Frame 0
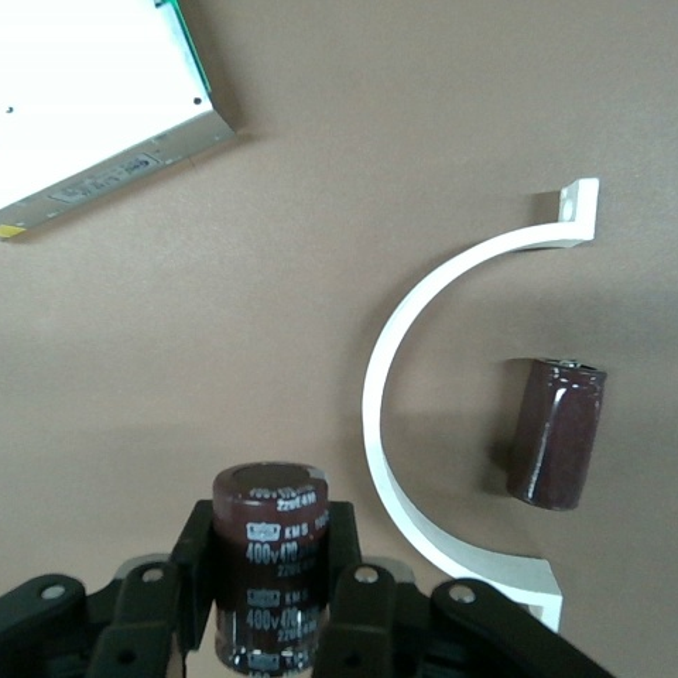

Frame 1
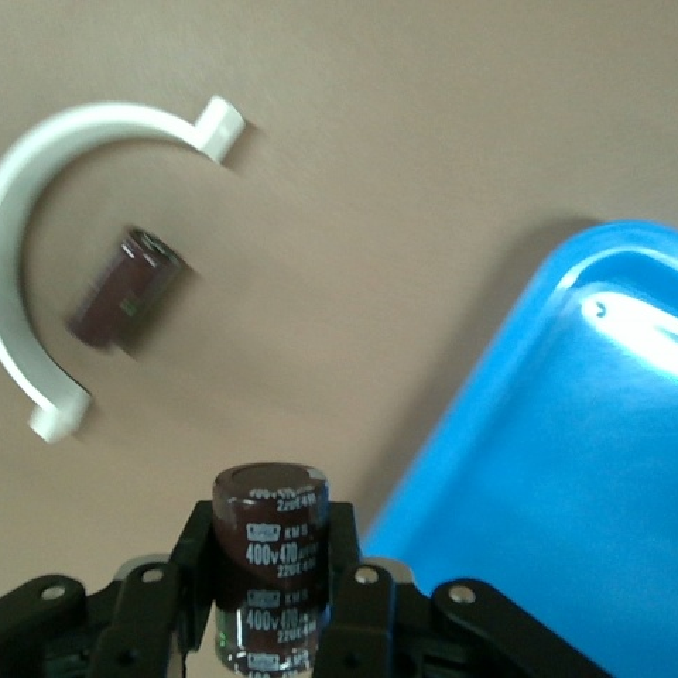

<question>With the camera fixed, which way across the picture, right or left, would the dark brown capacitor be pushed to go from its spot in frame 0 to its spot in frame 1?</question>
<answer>left</answer>
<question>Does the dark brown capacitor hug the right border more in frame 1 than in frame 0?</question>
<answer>no</answer>
